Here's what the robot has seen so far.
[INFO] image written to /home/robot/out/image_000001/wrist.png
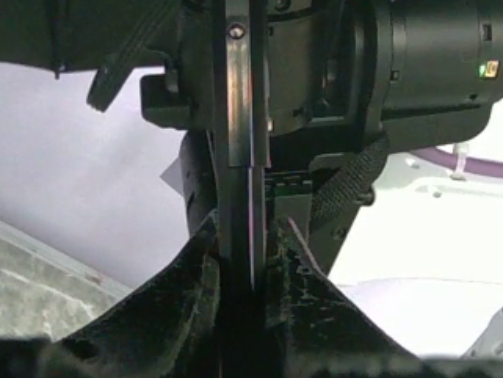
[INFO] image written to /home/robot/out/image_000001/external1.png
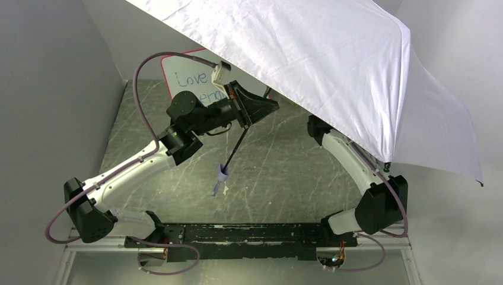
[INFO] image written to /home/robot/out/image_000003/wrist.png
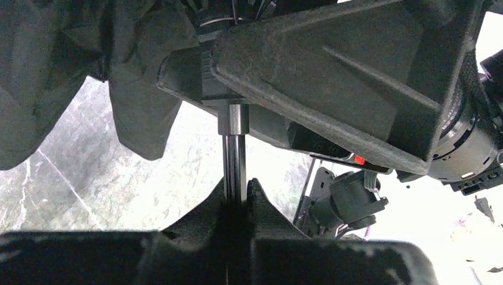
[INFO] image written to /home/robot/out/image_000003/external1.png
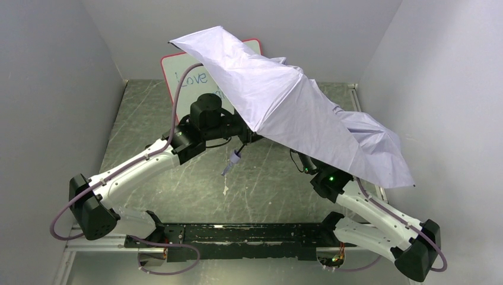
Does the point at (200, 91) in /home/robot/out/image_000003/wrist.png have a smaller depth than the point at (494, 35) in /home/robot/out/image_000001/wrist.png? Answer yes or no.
Yes
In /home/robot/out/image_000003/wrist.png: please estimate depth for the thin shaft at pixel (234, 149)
105 mm
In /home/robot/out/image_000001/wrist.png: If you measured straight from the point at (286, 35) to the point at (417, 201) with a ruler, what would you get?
111 mm
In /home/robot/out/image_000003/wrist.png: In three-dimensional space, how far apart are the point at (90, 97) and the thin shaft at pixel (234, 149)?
471 mm
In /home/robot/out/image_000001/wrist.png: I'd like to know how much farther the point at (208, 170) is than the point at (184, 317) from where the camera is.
186 mm
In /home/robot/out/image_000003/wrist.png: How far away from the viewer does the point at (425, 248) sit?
636 mm
